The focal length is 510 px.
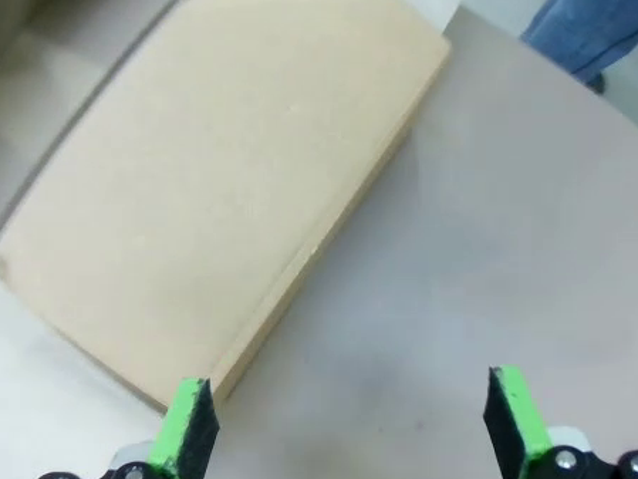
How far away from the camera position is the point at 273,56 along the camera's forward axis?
233mm

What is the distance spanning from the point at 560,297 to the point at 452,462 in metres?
0.138

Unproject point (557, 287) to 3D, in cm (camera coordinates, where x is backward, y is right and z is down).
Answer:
(-33.9, 17.0, 3.4)

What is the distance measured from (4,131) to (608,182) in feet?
1.602

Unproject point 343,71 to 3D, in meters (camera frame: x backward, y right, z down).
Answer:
(-0.241, 0.012, -0.082)

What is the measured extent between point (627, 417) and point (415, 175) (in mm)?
242

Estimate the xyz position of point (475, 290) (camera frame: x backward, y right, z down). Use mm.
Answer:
(-339, 107, 35)

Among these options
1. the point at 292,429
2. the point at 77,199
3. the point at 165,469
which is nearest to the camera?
the point at 165,469

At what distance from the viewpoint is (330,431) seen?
320mm

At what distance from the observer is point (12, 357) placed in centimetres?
23.0

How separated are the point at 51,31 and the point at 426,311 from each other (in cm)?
38.6

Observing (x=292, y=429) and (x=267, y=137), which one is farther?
(x=292, y=429)

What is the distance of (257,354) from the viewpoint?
33.1 cm

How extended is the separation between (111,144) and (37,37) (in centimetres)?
26.4

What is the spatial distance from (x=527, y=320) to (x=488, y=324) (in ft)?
0.099

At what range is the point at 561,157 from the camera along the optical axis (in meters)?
0.361

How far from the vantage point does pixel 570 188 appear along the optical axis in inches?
13.98

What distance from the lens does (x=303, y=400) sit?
32.4cm

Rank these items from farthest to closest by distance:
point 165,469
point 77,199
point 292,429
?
point 292,429 > point 77,199 > point 165,469

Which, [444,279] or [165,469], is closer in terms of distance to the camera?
[165,469]

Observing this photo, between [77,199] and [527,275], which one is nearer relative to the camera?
[77,199]

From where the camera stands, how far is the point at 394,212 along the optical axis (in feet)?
1.151

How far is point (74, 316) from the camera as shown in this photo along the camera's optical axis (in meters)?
0.213
